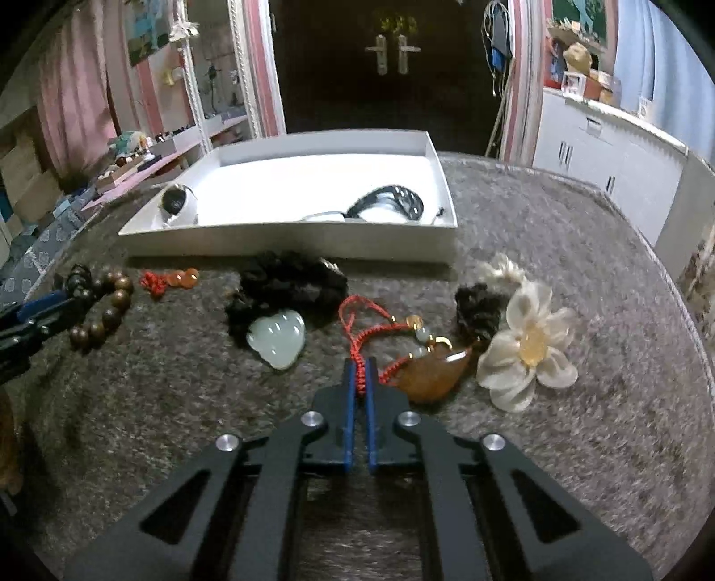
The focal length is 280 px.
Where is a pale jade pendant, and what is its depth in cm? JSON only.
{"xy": [277, 338], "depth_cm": 14.9}
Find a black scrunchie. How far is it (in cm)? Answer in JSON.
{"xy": [291, 282], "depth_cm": 16.6}
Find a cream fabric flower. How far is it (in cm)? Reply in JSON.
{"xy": [525, 344], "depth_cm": 12.0}
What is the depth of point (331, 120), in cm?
154.6
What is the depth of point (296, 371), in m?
0.141
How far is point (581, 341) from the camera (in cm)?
13.6
